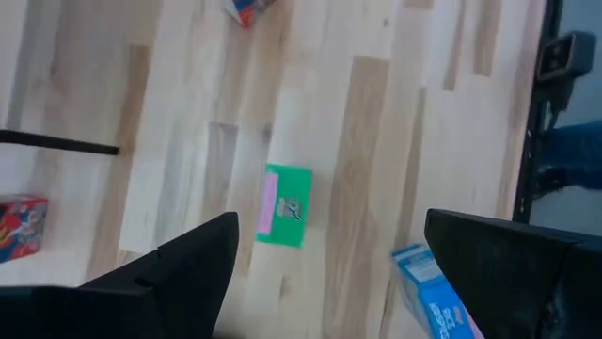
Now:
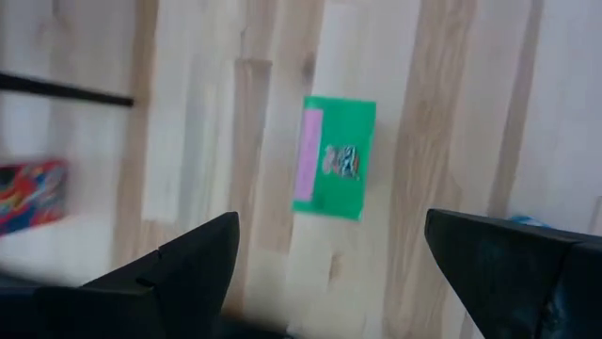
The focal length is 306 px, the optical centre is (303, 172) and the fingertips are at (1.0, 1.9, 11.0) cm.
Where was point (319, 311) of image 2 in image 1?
[271, 325]
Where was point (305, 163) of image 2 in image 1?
[265, 208]
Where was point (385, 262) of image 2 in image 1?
[322, 283]
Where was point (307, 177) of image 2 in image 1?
[266, 218]
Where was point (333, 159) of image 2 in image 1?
[284, 206]
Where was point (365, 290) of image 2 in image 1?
[307, 306]
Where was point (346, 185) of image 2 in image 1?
[292, 224]
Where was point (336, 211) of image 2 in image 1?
[285, 242]
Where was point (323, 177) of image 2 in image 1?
[277, 218]
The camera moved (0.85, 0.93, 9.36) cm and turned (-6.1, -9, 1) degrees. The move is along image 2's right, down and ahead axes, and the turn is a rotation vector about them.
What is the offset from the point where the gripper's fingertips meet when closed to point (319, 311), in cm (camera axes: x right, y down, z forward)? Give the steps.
Same point in image 1: (271, 325)
Lens distortion: small
Without the rotation = (271, 325) rotated by (6.1, 9, -1) degrees = (322, 286)
Parallax in y = 286 − 311 = -25 px
Pixels from centre = 286 − 172 = 114 px
Depth = (focal length × move down − pixels from centre × move ahead) / parallax = (306 × 0.93 − 114 × 9.36) / (-25) = (284.58 − 1067.04) / (-25) = -782.46 / (-25) = 31.3 cm
Right of the camera = (x − centre x) × depth / focal length = (319 − 303) × 31.3 / 306 = 1.6 cm
Down from the camera = (y − centre y) × depth / focal length = (311 − 172) × 31.3 / 306 = 14.2 cm
From the fingertips = (right, down, depth) − fingertips = (1.6, 14.2, 31.3) − (1.0, 1.9, 11.0) = (0.6, 12.3, 20.3) cm
Between the fingers? no
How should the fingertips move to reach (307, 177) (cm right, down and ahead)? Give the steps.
Same point in image 1: (266, 218)
Lens distortion: small
Without the rotation = (266, 218) rotated by (6.1, 9, -1) degrees = (315, 185)
Parallax in x = 315 − 307 = 8 px, too small to triangulate
Depth ≈ 18.5 cm
Right of the camera = (x − centre x) × depth / focal length = (307 − 303) × 18.5 / 306 = 0.2 cm
Down from the camera = (y − centre y) × depth / focal length = (177 − 172) × 18.5 / 306 = 0.3 cm
From the fingertips = (right, down, depth) − fingertips = (0.2, 0.3, 18.5) − (1.0, 1.9, 11.0) = (-0.8, -1.6, 7.5) cm
Between the fingers? no
